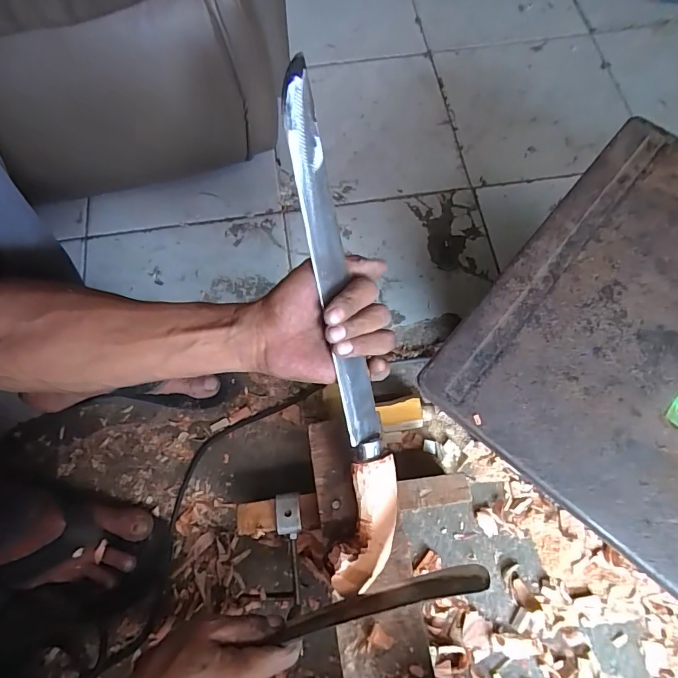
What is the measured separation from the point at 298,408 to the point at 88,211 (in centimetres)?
43.6

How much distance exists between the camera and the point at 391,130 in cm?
71.6

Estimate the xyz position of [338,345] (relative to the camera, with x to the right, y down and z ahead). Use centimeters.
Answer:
(0.0, 0.5, 34.1)

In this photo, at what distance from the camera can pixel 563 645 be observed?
464 mm

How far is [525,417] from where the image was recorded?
31.6cm

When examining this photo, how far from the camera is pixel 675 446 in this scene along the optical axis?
30.6 cm

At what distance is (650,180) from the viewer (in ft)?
1.229

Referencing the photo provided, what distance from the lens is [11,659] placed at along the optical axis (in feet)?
1.512

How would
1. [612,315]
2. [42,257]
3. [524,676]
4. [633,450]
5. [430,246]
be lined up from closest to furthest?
[633,450]
[612,315]
[42,257]
[524,676]
[430,246]

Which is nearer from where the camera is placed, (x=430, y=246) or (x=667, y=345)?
(x=667, y=345)

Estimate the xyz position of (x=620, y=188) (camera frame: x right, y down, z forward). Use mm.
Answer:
(248, -132, 373)

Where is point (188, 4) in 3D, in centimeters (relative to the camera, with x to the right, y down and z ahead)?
(-13.8, -30.8, 39.0)

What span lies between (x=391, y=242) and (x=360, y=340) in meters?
0.327

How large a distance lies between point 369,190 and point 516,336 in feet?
1.357

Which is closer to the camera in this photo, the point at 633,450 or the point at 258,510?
the point at 633,450

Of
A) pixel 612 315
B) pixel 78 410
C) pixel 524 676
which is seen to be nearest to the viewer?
pixel 612 315

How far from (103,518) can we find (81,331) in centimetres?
26.8

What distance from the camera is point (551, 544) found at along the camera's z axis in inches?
19.73

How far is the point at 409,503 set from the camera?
0.448 metres

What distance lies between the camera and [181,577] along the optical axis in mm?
492

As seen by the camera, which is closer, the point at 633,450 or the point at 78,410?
the point at 633,450

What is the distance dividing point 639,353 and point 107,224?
68.1 cm

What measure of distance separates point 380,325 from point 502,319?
0.097 m
